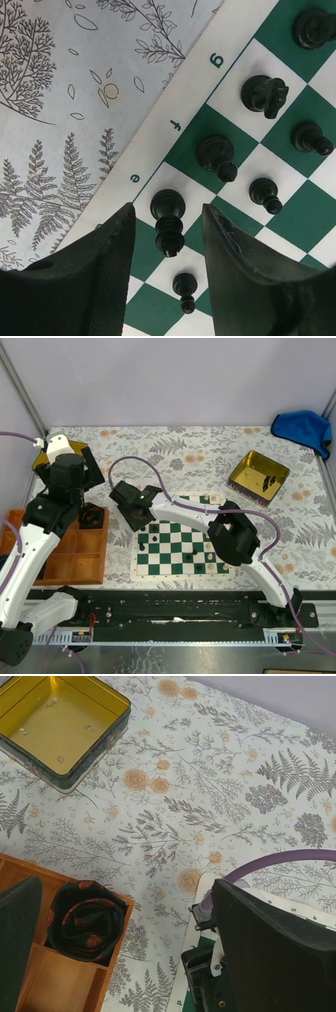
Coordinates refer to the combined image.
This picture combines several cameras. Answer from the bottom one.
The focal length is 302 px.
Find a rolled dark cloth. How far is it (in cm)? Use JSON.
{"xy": [86, 917], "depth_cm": 35.9}
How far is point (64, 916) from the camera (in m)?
0.35
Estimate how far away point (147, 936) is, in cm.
41.3
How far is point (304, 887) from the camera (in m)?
0.46
